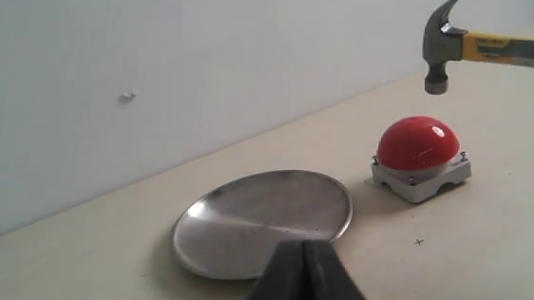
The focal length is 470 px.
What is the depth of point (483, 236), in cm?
44.4
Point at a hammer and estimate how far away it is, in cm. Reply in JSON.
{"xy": [447, 43], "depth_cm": 39.5}
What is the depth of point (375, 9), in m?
0.827
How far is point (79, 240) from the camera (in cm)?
57.4
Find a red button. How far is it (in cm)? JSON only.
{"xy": [419, 142], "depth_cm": 50.5}
